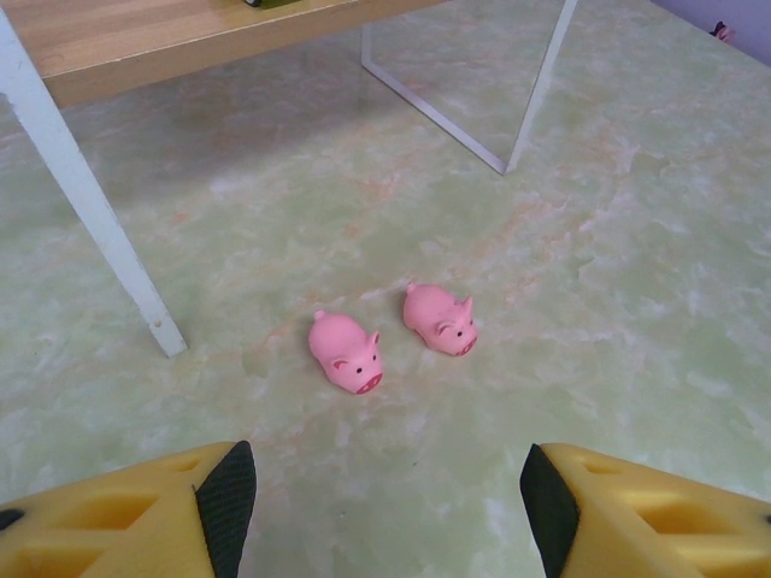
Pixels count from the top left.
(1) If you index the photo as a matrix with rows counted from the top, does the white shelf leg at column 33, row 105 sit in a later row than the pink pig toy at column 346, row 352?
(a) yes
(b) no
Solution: b
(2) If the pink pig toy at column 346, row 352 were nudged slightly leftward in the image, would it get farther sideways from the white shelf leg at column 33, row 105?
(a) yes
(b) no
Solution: b
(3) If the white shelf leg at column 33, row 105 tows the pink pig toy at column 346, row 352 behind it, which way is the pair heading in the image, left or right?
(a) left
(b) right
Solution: a
